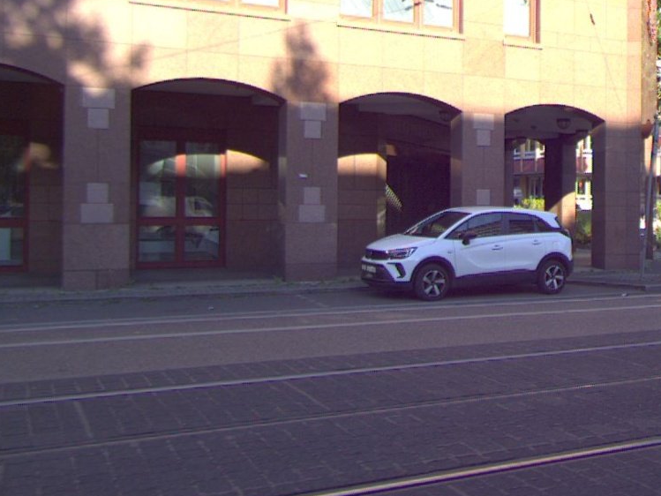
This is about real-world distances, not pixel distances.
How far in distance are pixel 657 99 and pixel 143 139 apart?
32115mm

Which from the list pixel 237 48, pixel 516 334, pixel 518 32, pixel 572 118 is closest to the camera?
pixel 516 334

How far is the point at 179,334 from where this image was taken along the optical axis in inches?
379

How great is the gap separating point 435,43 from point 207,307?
802cm

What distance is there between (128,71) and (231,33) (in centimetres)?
190

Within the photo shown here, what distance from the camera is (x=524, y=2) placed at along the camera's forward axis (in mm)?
18540

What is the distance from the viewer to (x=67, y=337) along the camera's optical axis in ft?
31.8

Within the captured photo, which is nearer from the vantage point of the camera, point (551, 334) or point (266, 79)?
point (551, 334)

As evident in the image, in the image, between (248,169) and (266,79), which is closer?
(266,79)

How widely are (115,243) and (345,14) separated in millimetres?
5830

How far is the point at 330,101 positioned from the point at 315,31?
4.33 ft

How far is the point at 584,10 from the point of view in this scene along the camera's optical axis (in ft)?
61.8

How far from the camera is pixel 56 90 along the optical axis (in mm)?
18548

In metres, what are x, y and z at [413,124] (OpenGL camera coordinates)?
(2.19, 3.12, -23.06)

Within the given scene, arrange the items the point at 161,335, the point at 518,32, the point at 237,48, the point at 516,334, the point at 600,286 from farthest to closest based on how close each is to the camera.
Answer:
the point at 518,32 > the point at 237,48 > the point at 600,286 > the point at 161,335 > the point at 516,334

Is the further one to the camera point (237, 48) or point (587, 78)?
point (587, 78)

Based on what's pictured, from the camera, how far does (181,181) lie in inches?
777

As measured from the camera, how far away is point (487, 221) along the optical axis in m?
15.8

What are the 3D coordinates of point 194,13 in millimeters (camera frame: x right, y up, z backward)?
(-2351, 4014, -16149)

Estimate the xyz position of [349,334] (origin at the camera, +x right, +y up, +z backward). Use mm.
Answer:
(223, -886, -9519)

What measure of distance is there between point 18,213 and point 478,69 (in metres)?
9.50

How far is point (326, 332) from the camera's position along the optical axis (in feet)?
32.2

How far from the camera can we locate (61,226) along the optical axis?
15.8 metres
